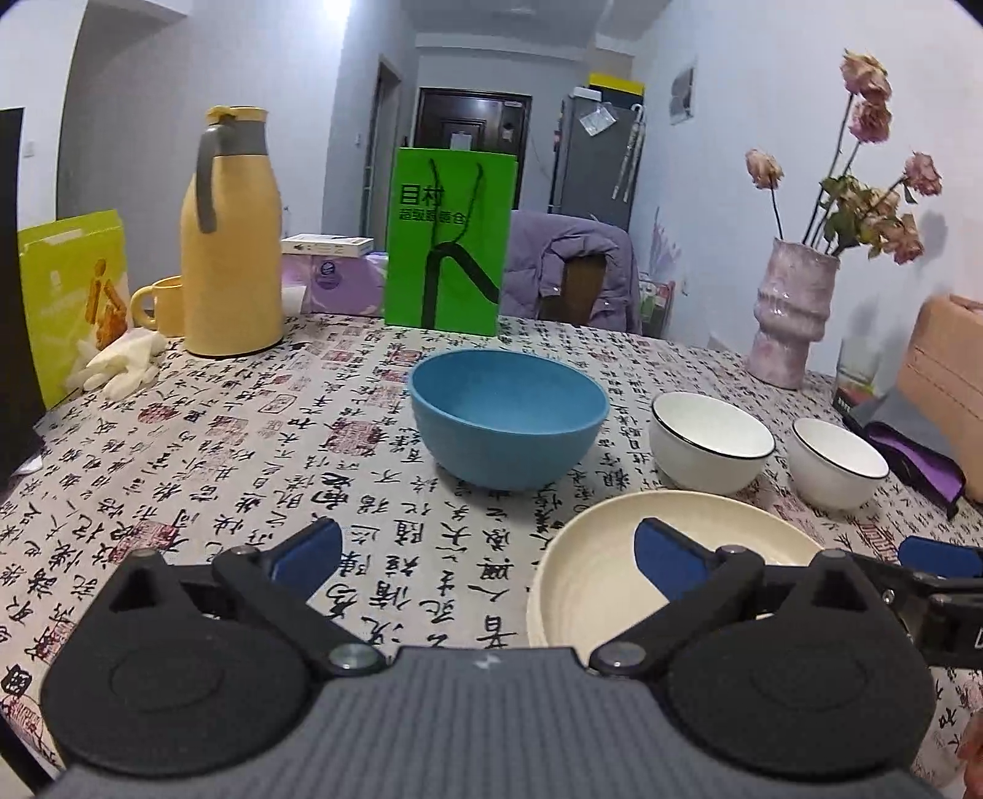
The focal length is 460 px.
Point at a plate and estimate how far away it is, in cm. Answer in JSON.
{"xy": [588, 592], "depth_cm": 24.3}
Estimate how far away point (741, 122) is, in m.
1.38
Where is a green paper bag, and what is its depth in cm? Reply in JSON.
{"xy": [452, 198], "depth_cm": 62.0}
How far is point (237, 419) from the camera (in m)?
0.39
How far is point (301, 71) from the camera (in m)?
2.19
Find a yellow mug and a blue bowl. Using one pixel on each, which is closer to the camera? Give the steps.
Yellow mug: pixel (169, 303), depth ≈ 54.8 cm
Blue bowl: pixel (537, 414), depth ≈ 40.8 cm
Comparison: 40.8 < 54.8
Closer: blue bowl
